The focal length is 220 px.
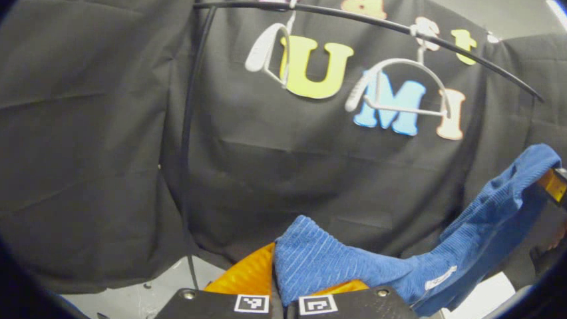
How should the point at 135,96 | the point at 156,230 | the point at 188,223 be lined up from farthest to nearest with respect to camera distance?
the point at 188,223, the point at 156,230, the point at 135,96

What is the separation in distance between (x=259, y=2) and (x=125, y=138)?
0.760m

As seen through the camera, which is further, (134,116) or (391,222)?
(391,222)

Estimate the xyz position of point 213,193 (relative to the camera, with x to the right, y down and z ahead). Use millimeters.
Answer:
(-351, 201, 1017)

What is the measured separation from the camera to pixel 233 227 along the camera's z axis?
109.8cm

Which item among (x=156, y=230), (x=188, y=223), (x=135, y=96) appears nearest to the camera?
(x=135, y=96)

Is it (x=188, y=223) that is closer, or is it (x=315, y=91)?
(x=315, y=91)

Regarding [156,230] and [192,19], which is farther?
[156,230]

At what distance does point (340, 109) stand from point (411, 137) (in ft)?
1.257

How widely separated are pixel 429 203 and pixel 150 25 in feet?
5.636

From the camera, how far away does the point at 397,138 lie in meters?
0.873

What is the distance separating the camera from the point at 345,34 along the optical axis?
83.4 centimetres

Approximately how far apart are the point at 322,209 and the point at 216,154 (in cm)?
58.5

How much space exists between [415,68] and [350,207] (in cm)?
85.0

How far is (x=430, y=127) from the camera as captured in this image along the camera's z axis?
0.845 metres

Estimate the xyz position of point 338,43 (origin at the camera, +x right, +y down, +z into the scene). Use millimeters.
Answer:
(267, -622, 849)

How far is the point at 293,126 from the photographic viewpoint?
0.902 m

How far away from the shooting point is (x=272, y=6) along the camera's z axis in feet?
1.031

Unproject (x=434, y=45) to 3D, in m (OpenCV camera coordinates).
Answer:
(0.810, -0.646, 0.745)

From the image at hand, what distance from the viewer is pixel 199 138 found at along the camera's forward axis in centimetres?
93.7

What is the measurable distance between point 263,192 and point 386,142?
2.062 feet

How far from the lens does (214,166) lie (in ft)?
3.205

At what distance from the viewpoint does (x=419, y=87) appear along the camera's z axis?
32.14 inches
